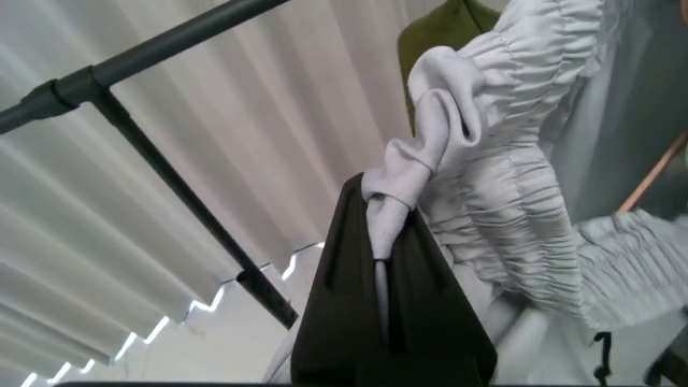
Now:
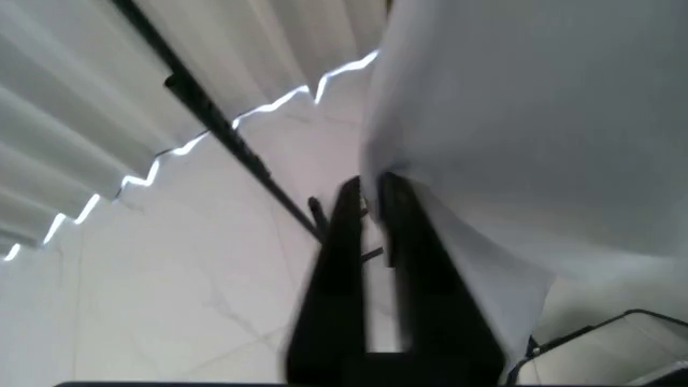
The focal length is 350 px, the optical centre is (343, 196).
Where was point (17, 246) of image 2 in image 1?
[92, 361]
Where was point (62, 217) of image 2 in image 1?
[134, 336]
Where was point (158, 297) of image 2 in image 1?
out of view
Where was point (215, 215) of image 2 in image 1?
[266, 349]
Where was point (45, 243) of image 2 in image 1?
[116, 359]
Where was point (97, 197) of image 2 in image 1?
[166, 319]
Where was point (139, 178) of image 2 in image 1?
[204, 305]
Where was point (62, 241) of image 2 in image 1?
[131, 359]
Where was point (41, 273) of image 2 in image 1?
out of view
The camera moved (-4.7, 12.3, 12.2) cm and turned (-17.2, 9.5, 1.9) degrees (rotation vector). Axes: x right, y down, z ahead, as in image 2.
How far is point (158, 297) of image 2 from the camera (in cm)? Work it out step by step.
Match in image 1: out of view, so can't triangulate
Depth ≈ 122.3 cm
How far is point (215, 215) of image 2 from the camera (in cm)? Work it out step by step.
Match in image 1: (266, 349)
Lens distortion: small
Corrected for the turn = (266, 349) rotated by (17.2, -9.5, -1.9) degrees = (214, 243)
Shift in y = 243 − 215 = 28 px
Pixels from centre = 243 − 196 = 47 px
Depth = (focal length × move down − pixels from centre × move ahead) / shift = (350 × 12.3 − 47 × 12.2) / 28 = (4305 − 573.4) / 28 = 3731.6 / 28 = 133.3 cm
